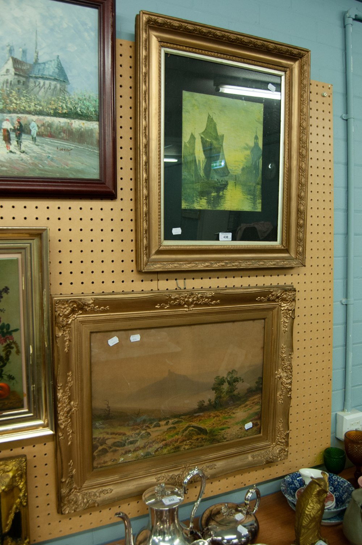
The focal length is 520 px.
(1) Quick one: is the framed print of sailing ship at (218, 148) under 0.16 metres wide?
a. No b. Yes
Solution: a
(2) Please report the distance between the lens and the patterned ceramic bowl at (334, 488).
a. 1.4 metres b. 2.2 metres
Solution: a
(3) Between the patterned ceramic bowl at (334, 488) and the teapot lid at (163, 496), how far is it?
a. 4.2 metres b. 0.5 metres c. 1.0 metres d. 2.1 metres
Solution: b
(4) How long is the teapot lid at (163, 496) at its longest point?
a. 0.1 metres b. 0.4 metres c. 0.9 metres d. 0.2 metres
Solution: a
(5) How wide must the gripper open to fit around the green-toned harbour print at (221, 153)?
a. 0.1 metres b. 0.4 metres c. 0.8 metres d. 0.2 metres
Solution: d
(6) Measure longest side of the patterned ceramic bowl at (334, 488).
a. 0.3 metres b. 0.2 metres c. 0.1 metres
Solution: b
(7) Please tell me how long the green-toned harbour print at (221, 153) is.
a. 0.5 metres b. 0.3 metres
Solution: b
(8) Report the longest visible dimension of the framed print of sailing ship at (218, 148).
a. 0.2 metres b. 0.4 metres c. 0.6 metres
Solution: c
